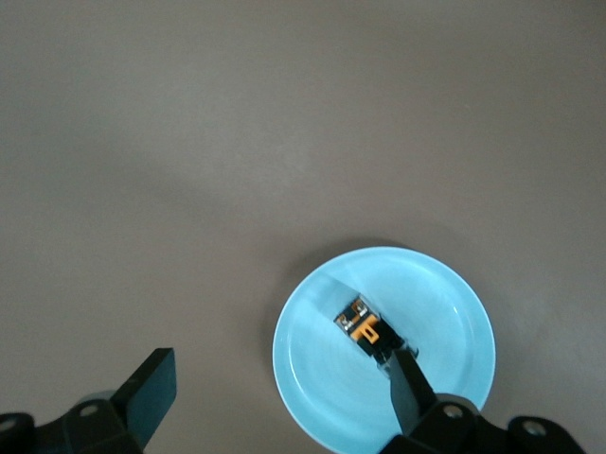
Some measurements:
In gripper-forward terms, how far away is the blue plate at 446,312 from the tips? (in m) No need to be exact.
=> Roughly 0.15 metres.
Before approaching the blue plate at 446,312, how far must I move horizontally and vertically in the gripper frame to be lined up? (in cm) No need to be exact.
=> Right 13 centimetres, down 2 centimetres.
